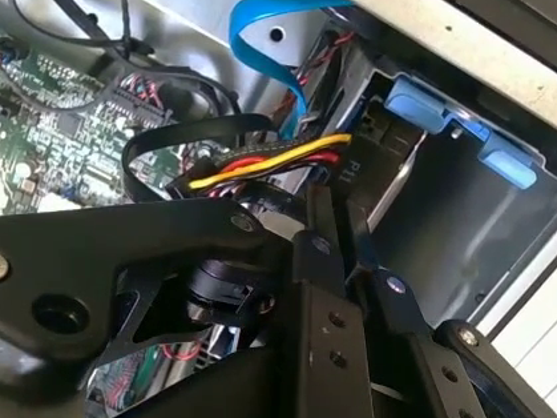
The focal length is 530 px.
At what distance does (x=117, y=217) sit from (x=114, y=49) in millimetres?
199

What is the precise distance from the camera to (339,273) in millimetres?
111

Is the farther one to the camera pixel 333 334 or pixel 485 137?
pixel 485 137

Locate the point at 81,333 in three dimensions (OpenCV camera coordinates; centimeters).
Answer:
(-2.6, 1.6, 6.9)

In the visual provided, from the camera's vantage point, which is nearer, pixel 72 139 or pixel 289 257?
pixel 289 257

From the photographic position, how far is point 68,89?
0.286 meters

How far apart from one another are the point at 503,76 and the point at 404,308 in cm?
6.1

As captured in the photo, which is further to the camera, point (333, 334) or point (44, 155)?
point (44, 155)

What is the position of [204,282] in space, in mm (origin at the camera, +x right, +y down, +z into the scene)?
(-15, 15, 104)

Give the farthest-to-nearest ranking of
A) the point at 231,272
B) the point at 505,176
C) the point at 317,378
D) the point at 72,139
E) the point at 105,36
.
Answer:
the point at 72,139, the point at 105,36, the point at 505,176, the point at 231,272, the point at 317,378

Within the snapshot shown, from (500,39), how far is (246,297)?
0.083 m

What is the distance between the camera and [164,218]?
9.9 cm

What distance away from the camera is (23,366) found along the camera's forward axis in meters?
0.065

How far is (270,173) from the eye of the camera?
0.496ft

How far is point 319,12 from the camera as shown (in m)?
0.187

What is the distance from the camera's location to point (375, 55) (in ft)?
0.474

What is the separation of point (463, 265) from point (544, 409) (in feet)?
0.333

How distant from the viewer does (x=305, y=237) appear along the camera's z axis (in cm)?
12.0

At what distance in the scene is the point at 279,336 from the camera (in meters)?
0.091

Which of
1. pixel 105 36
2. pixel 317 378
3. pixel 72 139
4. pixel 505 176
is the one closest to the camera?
pixel 317 378

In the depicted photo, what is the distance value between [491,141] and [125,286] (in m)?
0.106

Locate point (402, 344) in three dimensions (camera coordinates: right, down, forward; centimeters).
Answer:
(2.3, 2.5, 9.6)

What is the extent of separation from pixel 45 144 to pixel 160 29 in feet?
0.296
